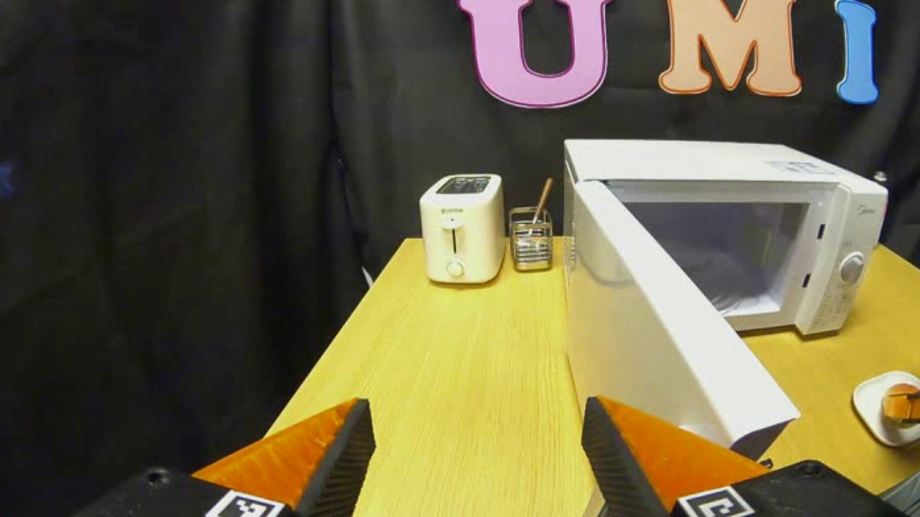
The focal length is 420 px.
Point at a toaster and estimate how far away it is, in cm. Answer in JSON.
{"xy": [460, 228], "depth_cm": 64.4}
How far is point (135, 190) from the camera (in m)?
0.41
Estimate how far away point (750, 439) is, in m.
0.10
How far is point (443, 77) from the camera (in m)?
0.81
